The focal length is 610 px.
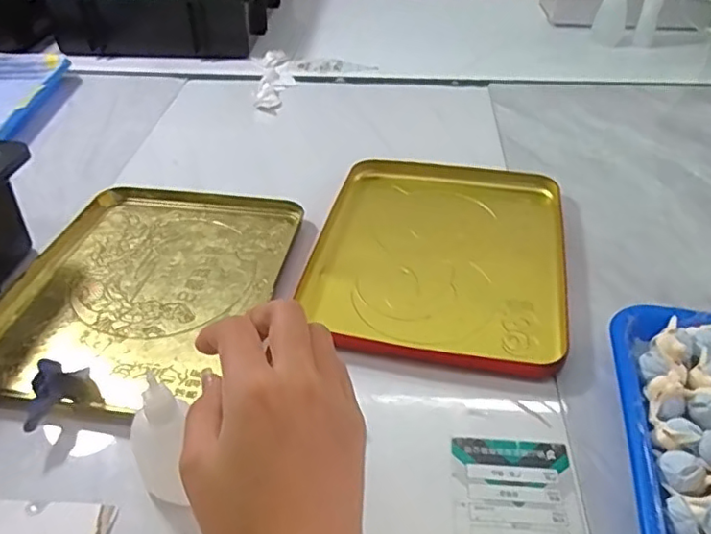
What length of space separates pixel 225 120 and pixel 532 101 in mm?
374

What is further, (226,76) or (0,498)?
(226,76)

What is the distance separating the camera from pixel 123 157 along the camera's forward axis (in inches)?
26.51

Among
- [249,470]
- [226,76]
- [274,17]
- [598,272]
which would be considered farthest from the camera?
[274,17]

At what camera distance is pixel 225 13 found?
32.39 inches

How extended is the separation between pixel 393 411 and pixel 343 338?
0.062 metres

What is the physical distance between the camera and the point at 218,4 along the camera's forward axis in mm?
817

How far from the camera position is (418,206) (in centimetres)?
57.5

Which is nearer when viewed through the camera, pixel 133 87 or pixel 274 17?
pixel 133 87

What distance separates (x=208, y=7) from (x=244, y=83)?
13.2cm

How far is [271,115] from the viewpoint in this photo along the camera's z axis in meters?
0.731

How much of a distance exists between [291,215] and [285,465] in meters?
0.340

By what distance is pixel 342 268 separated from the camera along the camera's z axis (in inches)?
19.79

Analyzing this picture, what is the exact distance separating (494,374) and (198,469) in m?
0.227

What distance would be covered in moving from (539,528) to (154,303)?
1.035 feet

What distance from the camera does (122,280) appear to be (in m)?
0.496

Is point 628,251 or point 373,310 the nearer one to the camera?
point 373,310

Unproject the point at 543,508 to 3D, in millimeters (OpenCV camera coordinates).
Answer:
(106, 136, 343)

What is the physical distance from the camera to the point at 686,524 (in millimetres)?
303

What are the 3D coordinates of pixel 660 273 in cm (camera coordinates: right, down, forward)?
(25.0, 0.5, 49.8)

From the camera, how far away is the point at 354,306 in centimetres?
47.4

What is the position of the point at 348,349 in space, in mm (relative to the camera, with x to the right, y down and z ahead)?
(-5, 56, 413)

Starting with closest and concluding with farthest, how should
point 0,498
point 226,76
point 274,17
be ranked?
1. point 0,498
2. point 226,76
3. point 274,17
